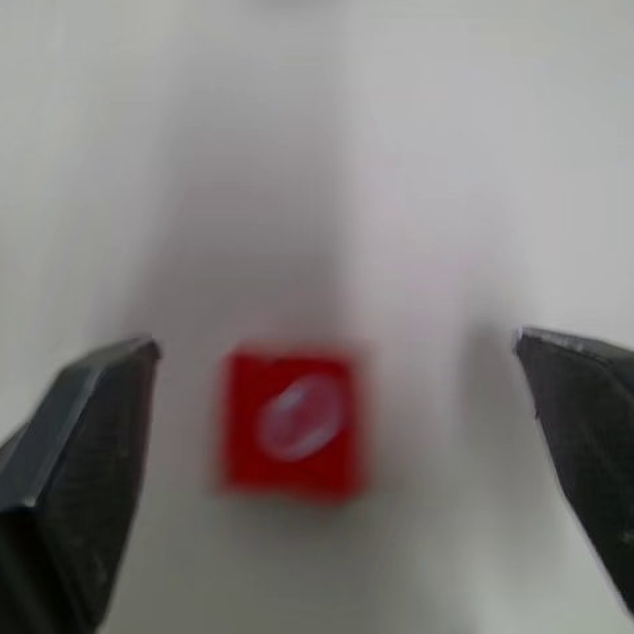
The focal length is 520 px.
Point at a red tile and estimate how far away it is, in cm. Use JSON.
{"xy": [292, 419], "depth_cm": 10.7}
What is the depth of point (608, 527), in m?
0.072
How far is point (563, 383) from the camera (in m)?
0.085
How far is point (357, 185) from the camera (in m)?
0.135
